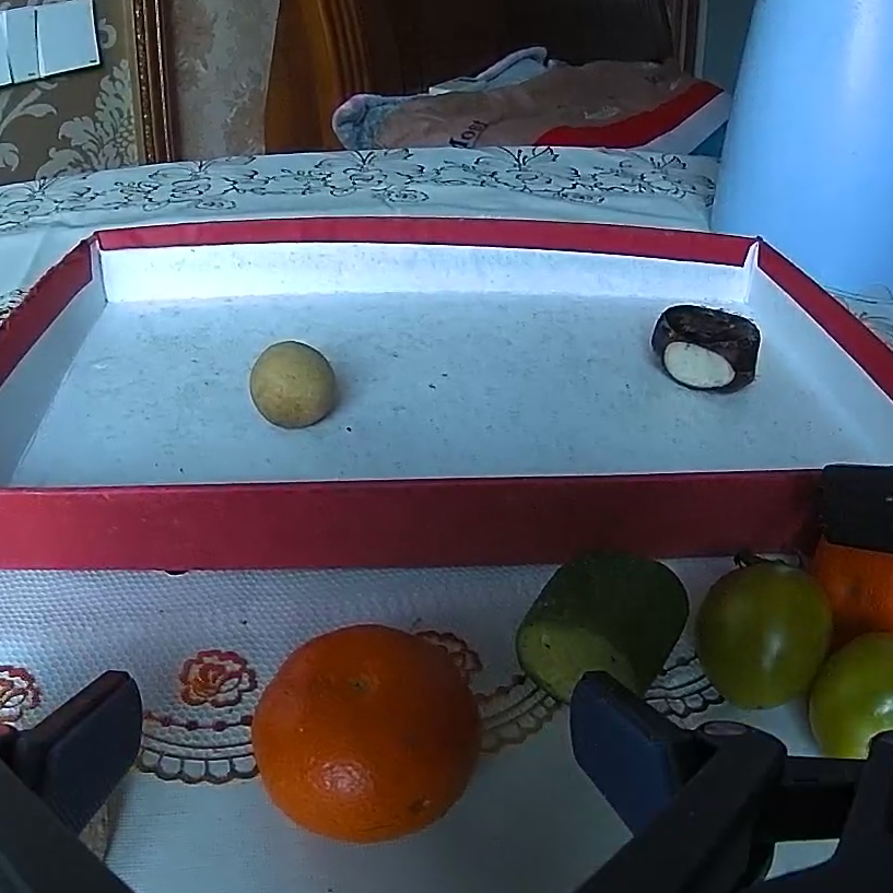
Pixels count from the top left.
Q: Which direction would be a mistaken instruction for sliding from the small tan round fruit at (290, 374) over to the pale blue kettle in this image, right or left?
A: Left
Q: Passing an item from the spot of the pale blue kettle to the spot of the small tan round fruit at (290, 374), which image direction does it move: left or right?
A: Left
